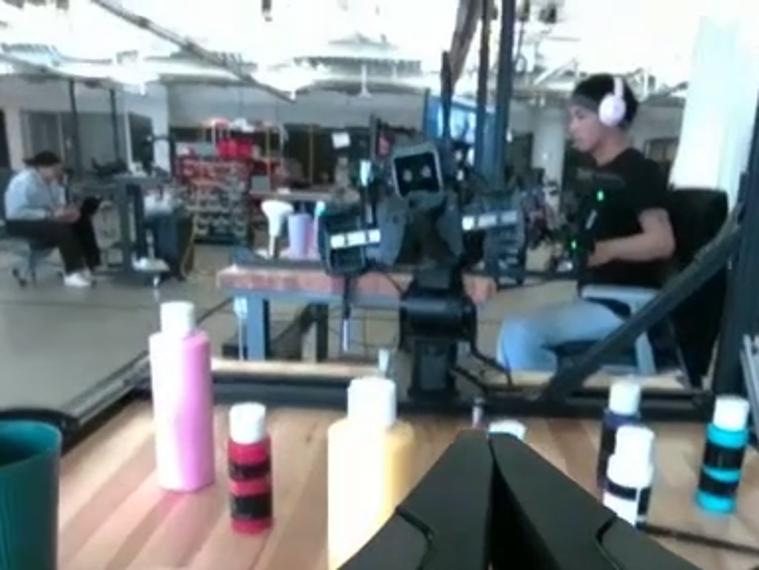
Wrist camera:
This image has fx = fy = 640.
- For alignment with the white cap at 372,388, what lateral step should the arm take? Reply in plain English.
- Roughly 4.2cm to the left for the white cap at 372,388.
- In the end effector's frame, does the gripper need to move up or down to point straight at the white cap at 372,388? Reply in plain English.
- In the gripper's frame, the vertical direction toward the white cap at 372,388 is down.
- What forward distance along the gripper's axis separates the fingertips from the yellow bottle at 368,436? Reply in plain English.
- Something like 22.6cm.
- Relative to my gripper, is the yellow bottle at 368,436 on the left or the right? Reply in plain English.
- Hmm, left.
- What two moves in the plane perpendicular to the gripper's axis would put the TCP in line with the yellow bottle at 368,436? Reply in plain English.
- To center the yellow bottle at 368,436 on the tool axis, the gripper moves 4.4cm to the left and 10.6cm down.
